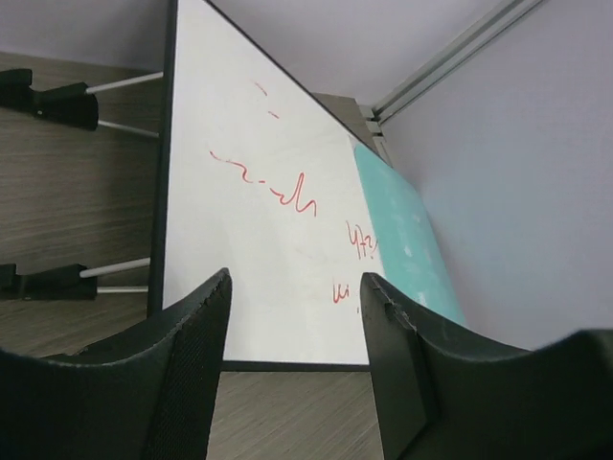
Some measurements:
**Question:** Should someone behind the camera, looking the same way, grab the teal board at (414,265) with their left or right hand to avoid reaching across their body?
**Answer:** Right

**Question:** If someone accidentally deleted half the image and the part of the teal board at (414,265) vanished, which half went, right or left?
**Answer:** Right

